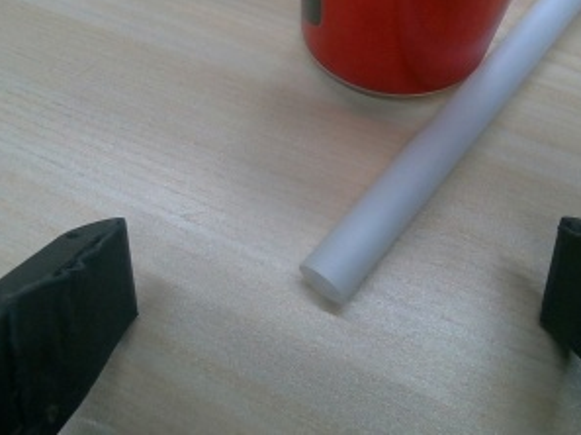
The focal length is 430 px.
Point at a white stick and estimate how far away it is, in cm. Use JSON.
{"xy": [353, 247], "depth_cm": 9.7}
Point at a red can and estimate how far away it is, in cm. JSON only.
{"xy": [402, 20], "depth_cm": 10.2}
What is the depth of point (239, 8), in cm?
14.3
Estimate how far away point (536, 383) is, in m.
0.09
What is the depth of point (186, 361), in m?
0.09
